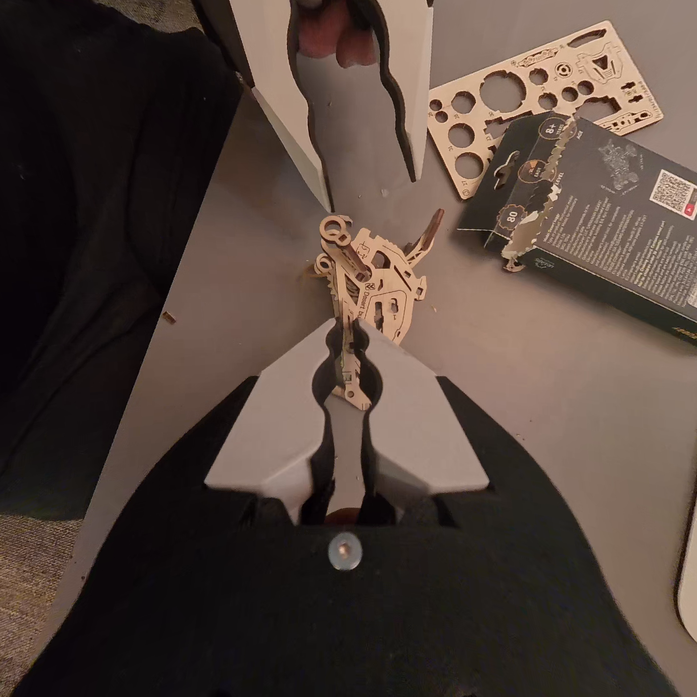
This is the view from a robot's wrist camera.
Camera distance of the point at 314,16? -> 6.4 in
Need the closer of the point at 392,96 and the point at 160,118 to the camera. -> The point at 392,96
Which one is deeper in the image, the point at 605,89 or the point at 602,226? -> The point at 605,89
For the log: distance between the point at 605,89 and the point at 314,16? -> 8.7 in
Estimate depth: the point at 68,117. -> 8.3 in
